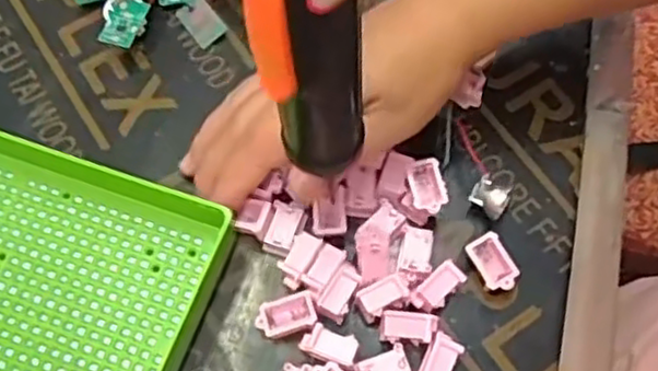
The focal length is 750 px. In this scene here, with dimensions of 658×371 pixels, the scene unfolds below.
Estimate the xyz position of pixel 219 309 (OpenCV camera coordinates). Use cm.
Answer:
(-5.8, 6.5, 39.7)

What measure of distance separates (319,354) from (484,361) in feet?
0.283

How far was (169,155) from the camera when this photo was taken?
431 millimetres

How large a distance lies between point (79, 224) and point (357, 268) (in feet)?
0.498

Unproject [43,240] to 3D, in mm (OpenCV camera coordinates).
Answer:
(-152, 29, 405)

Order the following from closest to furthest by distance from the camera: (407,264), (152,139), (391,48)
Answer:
(391,48) → (407,264) → (152,139)

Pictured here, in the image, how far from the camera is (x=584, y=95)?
44.1 centimetres

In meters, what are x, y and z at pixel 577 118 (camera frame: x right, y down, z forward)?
(0.147, -0.039, 0.435)

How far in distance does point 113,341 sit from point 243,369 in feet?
0.218

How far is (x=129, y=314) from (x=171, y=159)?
9.2 centimetres

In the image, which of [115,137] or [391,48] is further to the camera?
[115,137]

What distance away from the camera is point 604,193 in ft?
1.350

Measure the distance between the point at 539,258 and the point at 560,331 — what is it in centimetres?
4.0

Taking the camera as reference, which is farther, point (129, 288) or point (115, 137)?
point (115, 137)

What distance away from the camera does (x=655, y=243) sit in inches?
27.04

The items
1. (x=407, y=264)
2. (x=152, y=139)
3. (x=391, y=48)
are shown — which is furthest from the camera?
(x=152, y=139)

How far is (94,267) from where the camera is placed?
0.399 metres

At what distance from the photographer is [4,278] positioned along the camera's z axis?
397 mm

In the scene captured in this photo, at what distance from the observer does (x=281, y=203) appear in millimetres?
408

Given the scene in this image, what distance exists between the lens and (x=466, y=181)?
0.437 metres

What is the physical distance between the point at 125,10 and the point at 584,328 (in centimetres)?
32.0

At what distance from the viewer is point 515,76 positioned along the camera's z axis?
450mm

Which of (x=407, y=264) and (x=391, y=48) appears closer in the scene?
(x=391, y=48)
